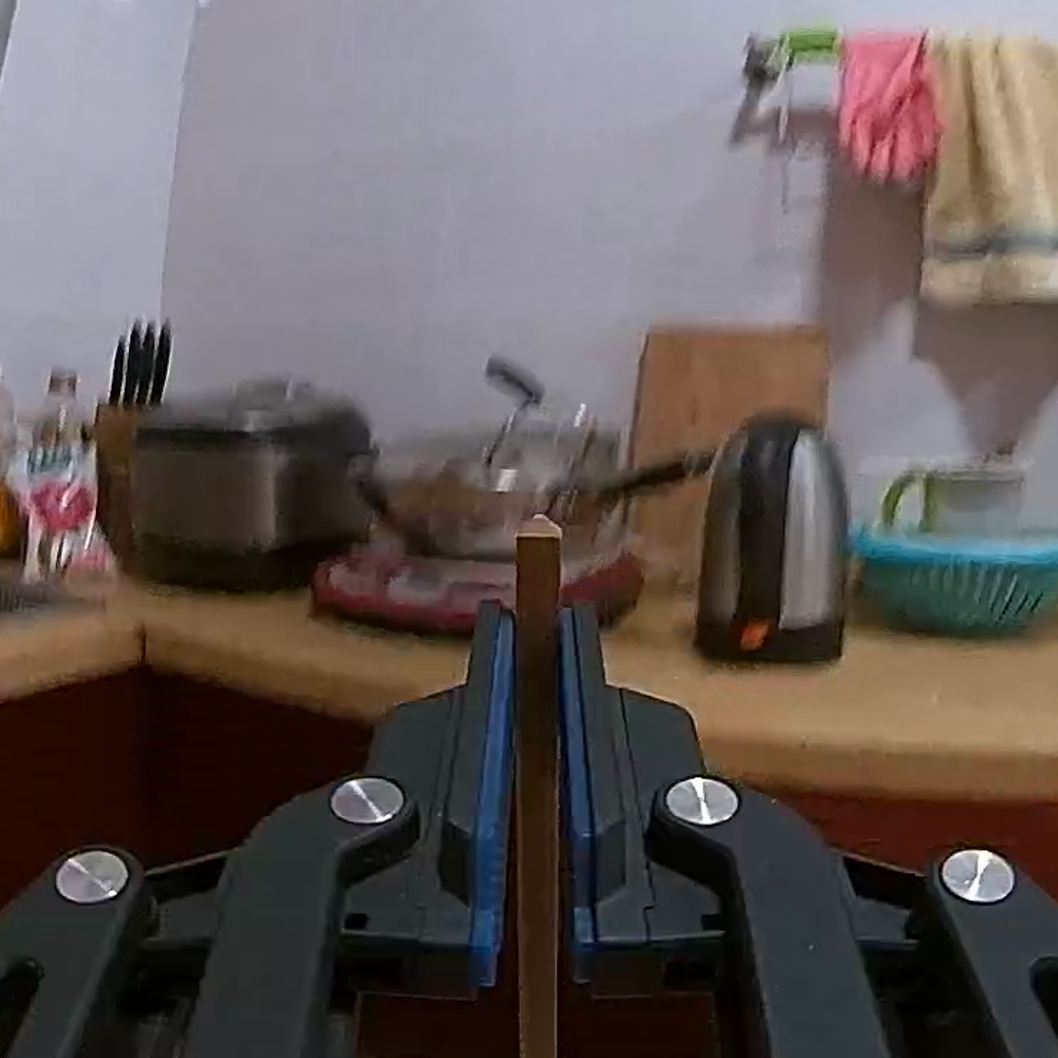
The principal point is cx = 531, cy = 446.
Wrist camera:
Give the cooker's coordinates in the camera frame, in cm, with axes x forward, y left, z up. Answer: (86.7, 16.5, -17.8)
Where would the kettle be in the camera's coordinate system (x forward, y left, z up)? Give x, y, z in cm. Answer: (75.2, -20.7, -11.4)
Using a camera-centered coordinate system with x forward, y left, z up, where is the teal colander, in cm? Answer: (80.3, -44.0, -16.6)
